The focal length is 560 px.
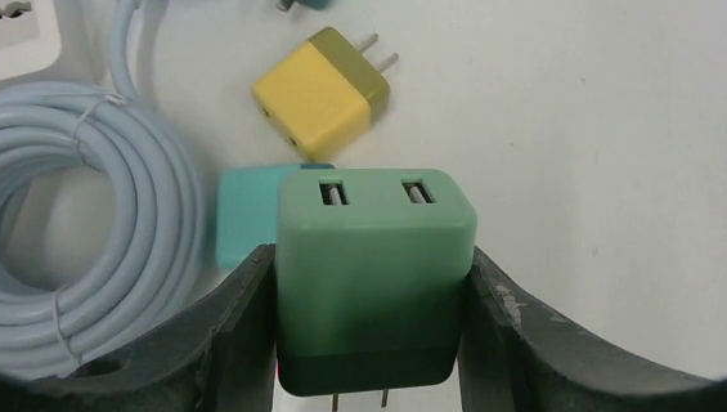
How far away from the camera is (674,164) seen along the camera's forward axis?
0.816ft

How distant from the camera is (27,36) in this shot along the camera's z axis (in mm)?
222

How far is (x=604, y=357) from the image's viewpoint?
7.7 centimetres

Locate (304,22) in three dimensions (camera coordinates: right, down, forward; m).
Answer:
(-0.028, -0.087, 0.262)

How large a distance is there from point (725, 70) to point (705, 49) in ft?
0.045

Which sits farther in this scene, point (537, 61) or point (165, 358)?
point (537, 61)

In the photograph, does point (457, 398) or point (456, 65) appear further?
point (456, 65)

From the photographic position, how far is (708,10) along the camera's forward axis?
274 mm

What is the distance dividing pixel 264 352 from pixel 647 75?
0.235 m

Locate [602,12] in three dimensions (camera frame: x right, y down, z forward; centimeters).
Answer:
(12.0, -9.7, 27.1)

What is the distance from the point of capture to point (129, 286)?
190 millimetres

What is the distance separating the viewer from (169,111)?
247 mm

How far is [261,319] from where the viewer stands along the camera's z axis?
0.364ft

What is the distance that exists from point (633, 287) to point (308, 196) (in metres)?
0.177

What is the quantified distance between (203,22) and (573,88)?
17.6cm

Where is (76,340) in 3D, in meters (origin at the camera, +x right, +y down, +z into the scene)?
(-0.090, 0.042, 0.178)

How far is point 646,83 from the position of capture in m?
0.260

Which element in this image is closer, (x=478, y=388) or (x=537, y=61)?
(x=478, y=388)

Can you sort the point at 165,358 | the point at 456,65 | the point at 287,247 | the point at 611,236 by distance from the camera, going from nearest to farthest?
the point at 165,358, the point at 287,247, the point at 611,236, the point at 456,65

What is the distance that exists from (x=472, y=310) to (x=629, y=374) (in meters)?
0.048

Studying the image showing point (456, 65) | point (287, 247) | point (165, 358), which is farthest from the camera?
point (456, 65)

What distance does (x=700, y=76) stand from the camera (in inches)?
10.32

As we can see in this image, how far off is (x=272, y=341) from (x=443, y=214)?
0.046 m
